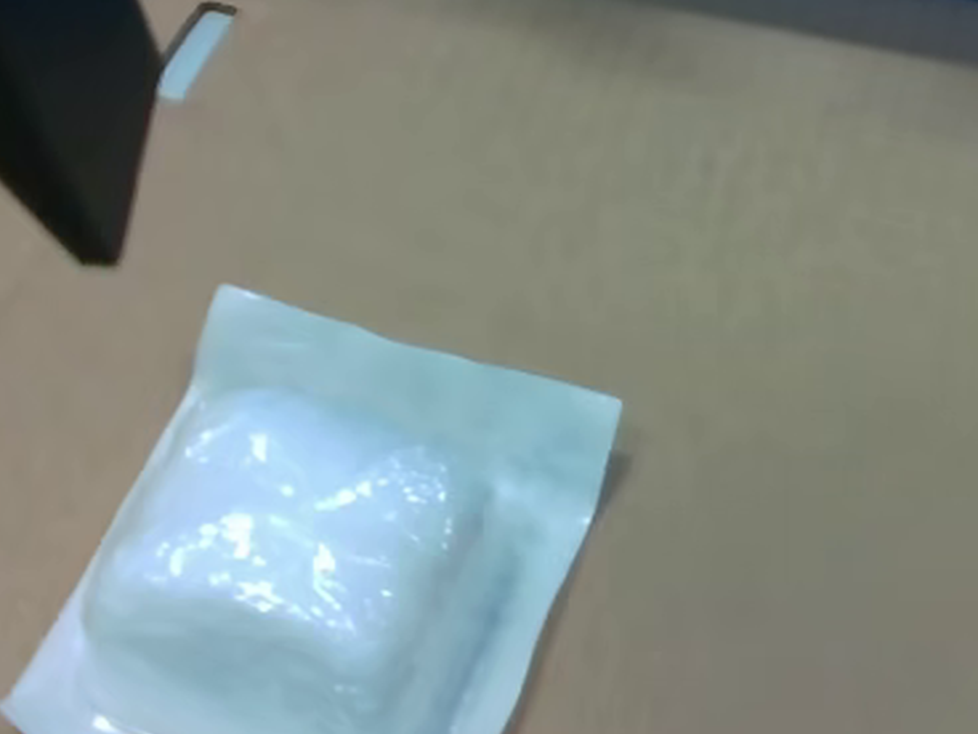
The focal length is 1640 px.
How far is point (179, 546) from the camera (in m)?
0.23
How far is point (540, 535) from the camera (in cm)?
26.8
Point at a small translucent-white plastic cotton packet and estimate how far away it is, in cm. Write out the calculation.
Location: (291, 644)
Endpoints: (128, 496), (527, 665)
Span in pixels = √((527 − 128)² + (665 − 496)²) = 433 px
Physical span ≈ 6.5 cm
Distance = focal length × physical span ÷ span in pixels = 1640 × 6.5 ÷ 433 = 24.6 cm
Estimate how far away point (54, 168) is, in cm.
10.7
